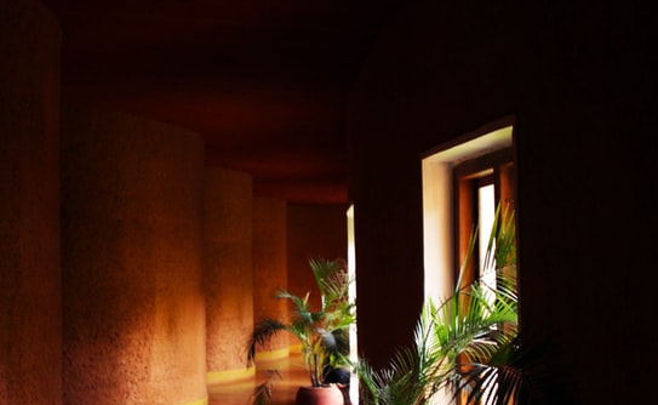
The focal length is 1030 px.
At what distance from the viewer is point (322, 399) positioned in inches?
384

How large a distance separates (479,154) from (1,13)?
9.53 feet

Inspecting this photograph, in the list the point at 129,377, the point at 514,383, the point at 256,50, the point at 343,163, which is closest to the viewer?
the point at 514,383

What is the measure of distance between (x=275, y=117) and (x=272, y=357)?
30.2 ft

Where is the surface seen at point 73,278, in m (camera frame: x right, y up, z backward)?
(-2.46, -0.73, -9.75)

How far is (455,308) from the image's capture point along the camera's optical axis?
4708mm

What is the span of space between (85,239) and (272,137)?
10.9 ft

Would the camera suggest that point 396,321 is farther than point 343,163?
No

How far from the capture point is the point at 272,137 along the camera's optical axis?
12.5m

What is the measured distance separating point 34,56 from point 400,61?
2335 mm

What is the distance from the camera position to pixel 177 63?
819 centimetres

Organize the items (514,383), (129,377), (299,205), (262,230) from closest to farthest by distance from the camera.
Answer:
(514,383) < (129,377) < (262,230) < (299,205)

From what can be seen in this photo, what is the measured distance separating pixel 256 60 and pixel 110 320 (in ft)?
10.6

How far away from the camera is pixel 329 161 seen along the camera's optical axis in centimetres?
1515

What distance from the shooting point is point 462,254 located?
610 centimetres

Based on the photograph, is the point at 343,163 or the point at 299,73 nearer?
the point at 299,73

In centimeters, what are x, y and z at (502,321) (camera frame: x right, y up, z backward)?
(80, -55, -476)

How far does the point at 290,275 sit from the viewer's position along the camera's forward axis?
2285cm

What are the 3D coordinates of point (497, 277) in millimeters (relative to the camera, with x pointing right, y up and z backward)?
(795, -353, -4897)

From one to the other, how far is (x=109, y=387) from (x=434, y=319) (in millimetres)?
5865

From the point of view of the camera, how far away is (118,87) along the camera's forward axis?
9.06 meters

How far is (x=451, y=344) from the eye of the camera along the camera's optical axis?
4.67 meters

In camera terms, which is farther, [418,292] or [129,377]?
[129,377]
